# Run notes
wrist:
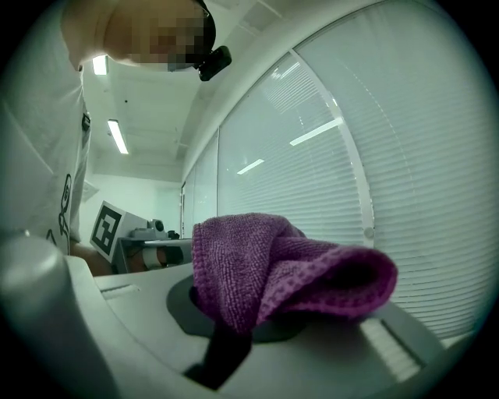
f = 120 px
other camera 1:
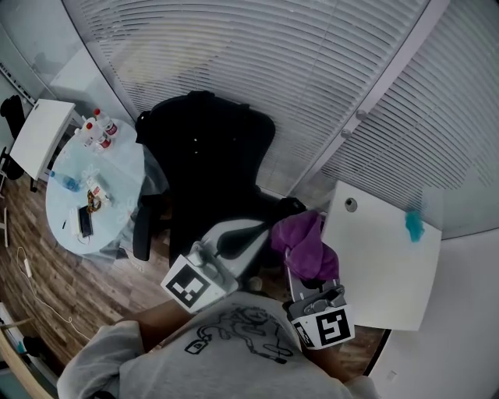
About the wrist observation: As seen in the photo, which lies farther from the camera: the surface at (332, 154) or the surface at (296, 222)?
surface at (296, 222)
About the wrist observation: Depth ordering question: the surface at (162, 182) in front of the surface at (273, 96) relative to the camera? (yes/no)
No
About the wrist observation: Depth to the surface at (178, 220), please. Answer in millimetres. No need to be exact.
3599
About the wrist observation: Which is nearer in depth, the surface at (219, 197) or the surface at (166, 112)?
surface at (219, 197)
